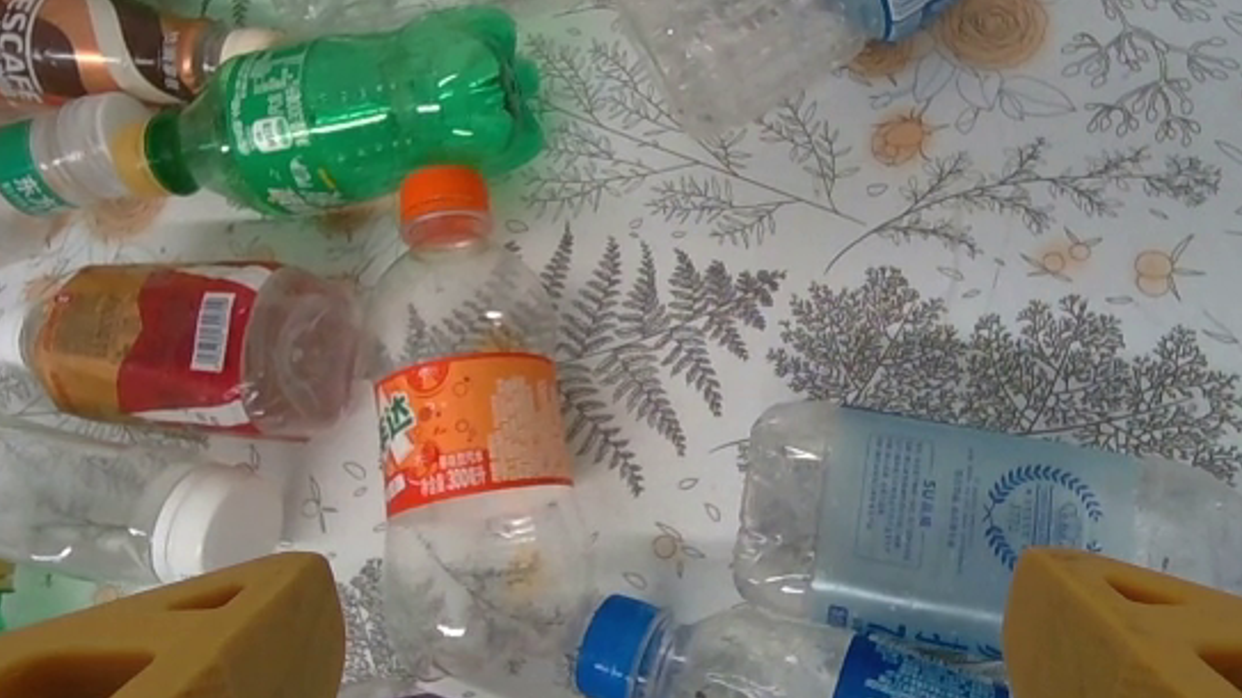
narrower than 40 mm, the red-labelled bottle at [174, 339]?
no
How big is the red-labelled bottle at [174, 339] along its longest side in millimetres? Just the number.
117
I'd like to know which is nearer the camera: the red-labelled bottle at [174, 339] or the pale-labelled bottle at [975, 520].
pale-labelled bottle
I'm trying to tell which is farther from the camera, the big green bottle at [321, 108] or the orange-labelled bottle at [465, 410].
big green bottle
The big green bottle at [321, 108] to the pale-labelled bottle at [975, 520], how far in millimetres? Just the number.
241
